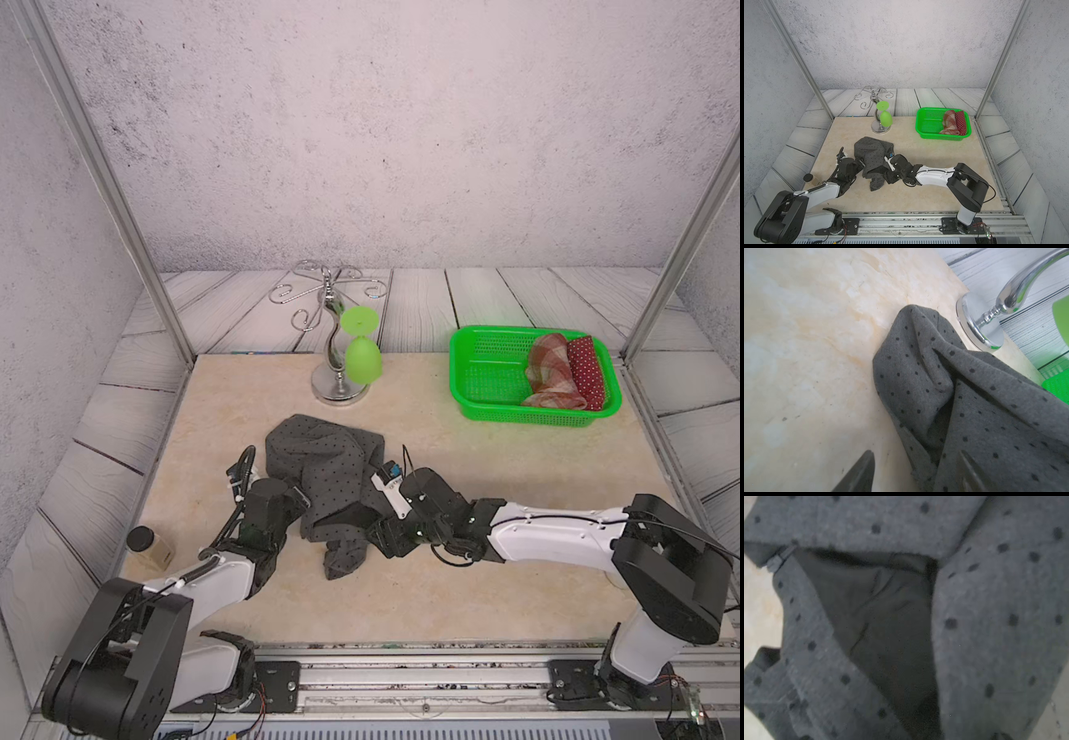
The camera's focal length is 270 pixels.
So how far away from us is the point at column 972, row 711 in this picture? No need to be exact.
=> 9 centimeters.
Tell me how far into the scene the point at column 1061, row 496 sits, measured from the camera. No need to be exact.
=> 10 centimeters.
In this picture, how far from the camera is the point at column 994, row 704? No need to be exact.
=> 9 centimeters.
The point at column 744, row 678 or the point at column 1008, row 725, which one's closer?
=> The point at column 1008, row 725.
Give the depth of the point at column 1024, row 544 relative to the camera. No need to be exact.
=> 10 centimeters.
Work out how far the point at column 916, row 607 is from the camera's viewpoint. No need to be exact.
=> 11 centimeters.
